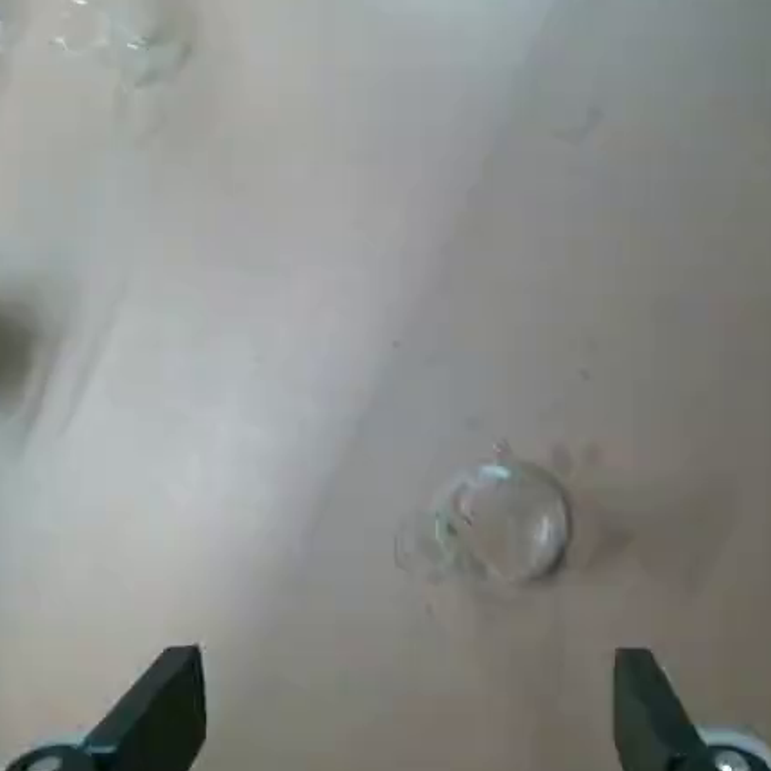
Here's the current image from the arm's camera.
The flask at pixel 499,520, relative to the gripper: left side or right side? Right.
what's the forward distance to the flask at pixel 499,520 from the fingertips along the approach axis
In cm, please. 33 centimeters.
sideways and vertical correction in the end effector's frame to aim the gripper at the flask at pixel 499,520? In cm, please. Right 4 centimeters, down 6 centimeters.
